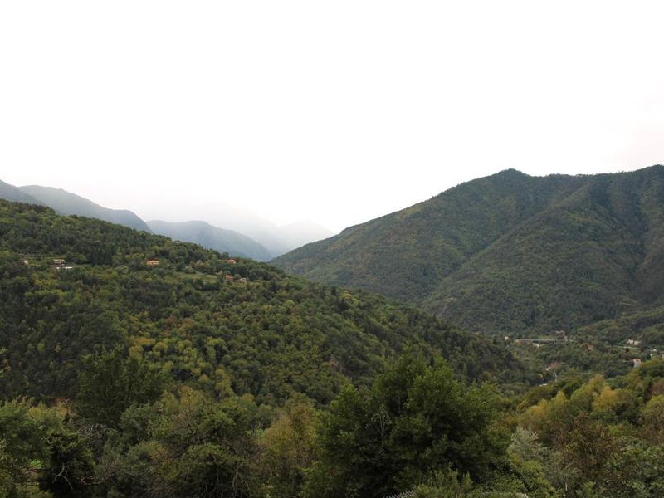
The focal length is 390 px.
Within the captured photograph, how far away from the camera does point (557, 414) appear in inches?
1461

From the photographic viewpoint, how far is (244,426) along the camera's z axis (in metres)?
21.2

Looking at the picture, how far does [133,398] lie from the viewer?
28888 mm

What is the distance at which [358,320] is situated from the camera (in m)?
73.6

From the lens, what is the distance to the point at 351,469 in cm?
1644

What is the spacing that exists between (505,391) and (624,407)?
112ft

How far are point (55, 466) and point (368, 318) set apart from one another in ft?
196

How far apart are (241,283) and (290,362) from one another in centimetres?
2334

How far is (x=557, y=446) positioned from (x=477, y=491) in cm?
1665

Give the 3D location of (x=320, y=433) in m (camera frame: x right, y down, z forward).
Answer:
(-0.50, 8.36, 17.47)

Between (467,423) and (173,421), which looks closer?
(467,423)

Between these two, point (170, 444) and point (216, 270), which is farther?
point (216, 270)

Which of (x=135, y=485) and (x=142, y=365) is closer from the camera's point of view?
(x=135, y=485)

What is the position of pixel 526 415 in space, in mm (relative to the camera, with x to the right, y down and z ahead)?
(20653, 17706, 40608)

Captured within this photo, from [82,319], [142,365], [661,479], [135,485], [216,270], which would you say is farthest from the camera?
[216,270]

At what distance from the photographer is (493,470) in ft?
55.5

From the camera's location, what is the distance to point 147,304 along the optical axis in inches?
2148

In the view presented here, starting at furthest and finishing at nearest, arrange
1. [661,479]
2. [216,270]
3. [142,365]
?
[216,270] > [142,365] > [661,479]

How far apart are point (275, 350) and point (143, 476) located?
3428 cm

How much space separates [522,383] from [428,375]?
72938 mm

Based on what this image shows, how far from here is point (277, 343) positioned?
5527 centimetres

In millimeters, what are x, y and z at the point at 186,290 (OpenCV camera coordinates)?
(-22715, 6629, 60856)

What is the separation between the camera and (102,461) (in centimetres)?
2016
